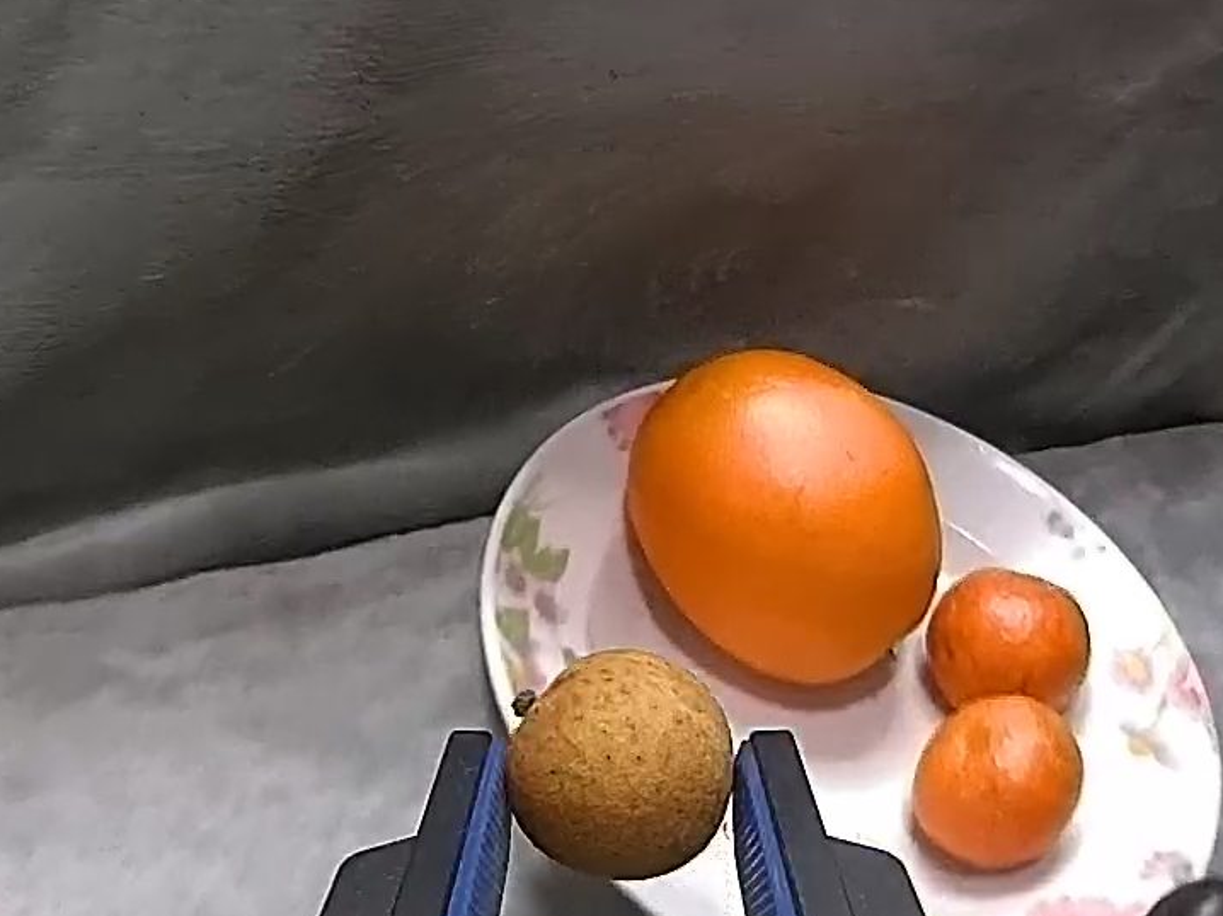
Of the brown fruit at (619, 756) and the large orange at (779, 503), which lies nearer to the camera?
The brown fruit, it seems.
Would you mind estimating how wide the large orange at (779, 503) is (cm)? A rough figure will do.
Around 6 centimeters, I'd say.
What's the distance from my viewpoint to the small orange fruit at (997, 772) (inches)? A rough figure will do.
About 8 inches.
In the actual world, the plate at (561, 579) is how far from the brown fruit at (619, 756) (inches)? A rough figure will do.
I get 5 inches.
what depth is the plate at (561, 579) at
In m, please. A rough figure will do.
Maybe 0.22 meters.
